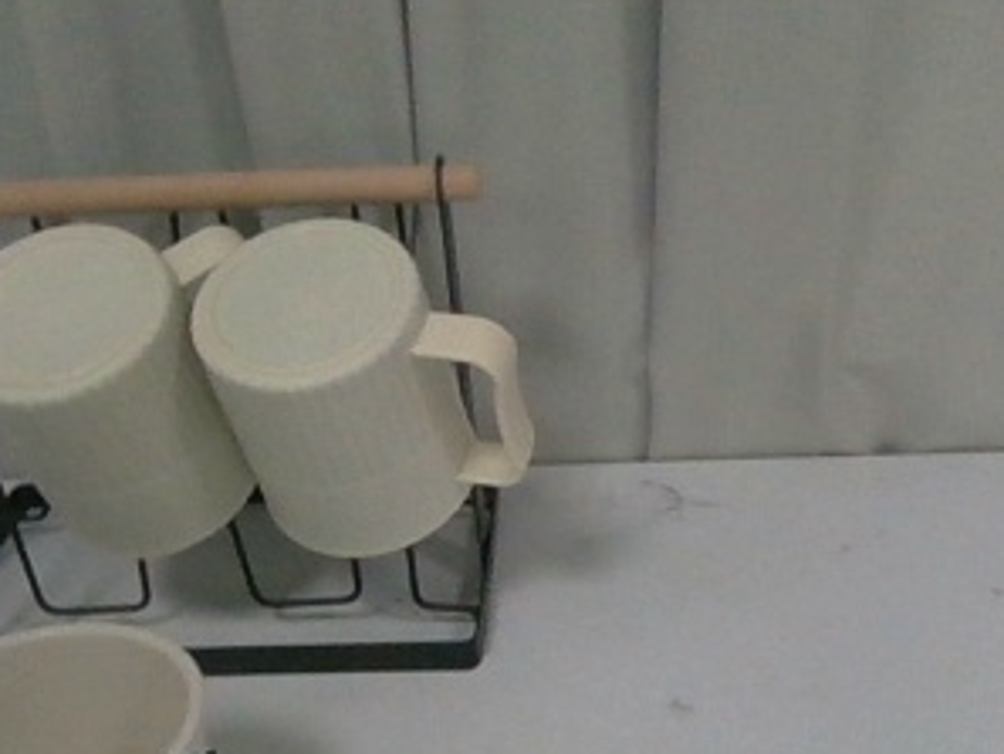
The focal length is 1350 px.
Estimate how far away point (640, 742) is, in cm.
48.7
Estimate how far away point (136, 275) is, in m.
0.441
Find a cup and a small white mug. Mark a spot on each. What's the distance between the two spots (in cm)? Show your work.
Cup: pixel (322, 343), depth ≈ 42.6 cm
Small white mug: pixel (65, 349), depth ≈ 42.7 cm
Gap in the image plane ≈ 8.2 cm
Depth gap = 42.7 - 42.6 = 0.1 cm
Distance = sqrt(gap in the image plane^2 + depth gap^2) = sqrt(8.2^2 + 0.1^2) = 8.2 cm
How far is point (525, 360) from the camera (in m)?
0.612
